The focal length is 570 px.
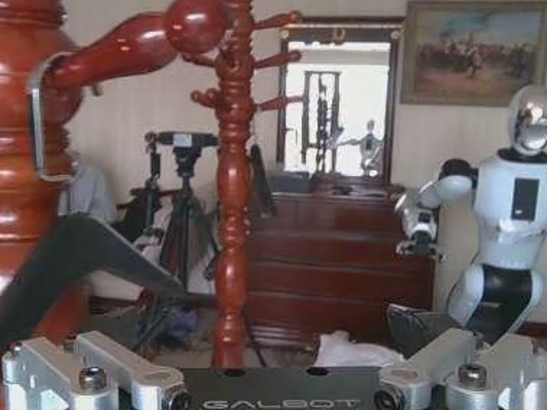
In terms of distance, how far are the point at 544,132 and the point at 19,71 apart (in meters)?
1.833

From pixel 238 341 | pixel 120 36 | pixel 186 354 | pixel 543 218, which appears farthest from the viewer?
pixel 186 354

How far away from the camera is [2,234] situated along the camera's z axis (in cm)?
34.7

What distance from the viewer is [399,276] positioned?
10.504 feet

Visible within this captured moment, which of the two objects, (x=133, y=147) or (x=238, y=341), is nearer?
(x=238, y=341)

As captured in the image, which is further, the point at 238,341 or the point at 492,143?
the point at 492,143

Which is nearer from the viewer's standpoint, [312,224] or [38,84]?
[38,84]

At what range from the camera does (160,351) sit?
3.123m

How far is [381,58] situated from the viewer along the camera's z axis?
3.416 meters

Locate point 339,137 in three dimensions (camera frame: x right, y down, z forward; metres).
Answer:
(0.403, -0.414, 3.524)

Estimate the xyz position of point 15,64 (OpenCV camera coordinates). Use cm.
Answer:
(-15.2, -8.3, 32.2)

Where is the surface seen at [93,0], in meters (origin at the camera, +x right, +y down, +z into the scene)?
(-1.172, -1.329, 3.578)

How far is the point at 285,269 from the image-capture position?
3248 mm

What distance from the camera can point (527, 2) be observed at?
3302 mm

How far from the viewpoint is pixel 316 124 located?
3521 mm

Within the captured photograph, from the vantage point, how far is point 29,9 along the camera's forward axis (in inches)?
13.11

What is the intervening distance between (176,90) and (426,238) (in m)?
2.239

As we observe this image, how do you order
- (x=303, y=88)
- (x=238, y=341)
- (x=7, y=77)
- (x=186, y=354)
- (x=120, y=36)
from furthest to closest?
(x=303, y=88), (x=186, y=354), (x=238, y=341), (x=7, y=77), (x=120, y=36)

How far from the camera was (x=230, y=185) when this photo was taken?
50.05 inches

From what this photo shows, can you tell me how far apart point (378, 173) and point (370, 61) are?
2.237ft

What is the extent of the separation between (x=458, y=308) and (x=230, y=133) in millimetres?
1398

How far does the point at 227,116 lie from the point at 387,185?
7.738 ft

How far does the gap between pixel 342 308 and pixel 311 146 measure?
998 millimetres
